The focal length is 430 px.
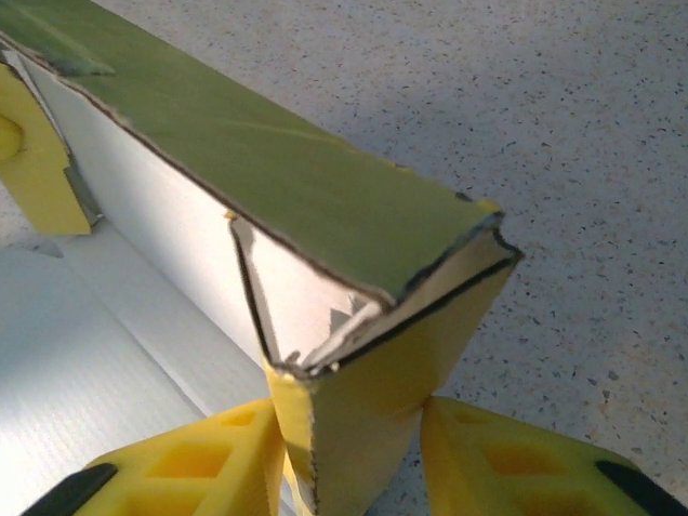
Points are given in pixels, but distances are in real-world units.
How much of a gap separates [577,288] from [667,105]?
134mm

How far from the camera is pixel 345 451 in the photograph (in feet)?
0.26

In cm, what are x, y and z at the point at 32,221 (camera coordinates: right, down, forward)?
(-15.4, -1.8, 20.8)

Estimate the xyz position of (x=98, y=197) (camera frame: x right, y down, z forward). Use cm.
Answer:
(-11.8, -2.9, 20.3)

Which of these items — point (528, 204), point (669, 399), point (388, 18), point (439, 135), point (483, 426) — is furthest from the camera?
point (388, 18)

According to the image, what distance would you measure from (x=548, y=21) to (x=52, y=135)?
0.32 metres

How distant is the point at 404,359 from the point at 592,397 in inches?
6.09

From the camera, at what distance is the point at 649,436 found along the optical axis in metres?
0.17

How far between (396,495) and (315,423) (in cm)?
13.8

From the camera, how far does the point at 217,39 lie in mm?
369

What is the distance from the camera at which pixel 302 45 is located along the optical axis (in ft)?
1.11

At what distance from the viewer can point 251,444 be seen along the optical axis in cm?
6.9

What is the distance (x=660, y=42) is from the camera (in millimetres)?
266

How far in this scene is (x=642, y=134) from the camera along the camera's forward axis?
236 millimetres

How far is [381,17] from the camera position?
33.7cm

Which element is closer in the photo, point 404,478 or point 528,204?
point 404,478

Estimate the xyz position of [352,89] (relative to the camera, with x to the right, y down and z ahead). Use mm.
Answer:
(6, -121, 303)

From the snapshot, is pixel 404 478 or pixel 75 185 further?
pixel 75 185

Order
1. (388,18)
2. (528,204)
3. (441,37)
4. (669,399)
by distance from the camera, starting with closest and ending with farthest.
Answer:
(669,399) < (528,204) < (441,37) < (388,18)

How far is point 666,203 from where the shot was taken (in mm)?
213

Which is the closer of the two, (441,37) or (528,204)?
(528,204)

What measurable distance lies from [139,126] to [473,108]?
0.738 feet

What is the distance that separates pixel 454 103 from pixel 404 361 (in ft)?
0.81
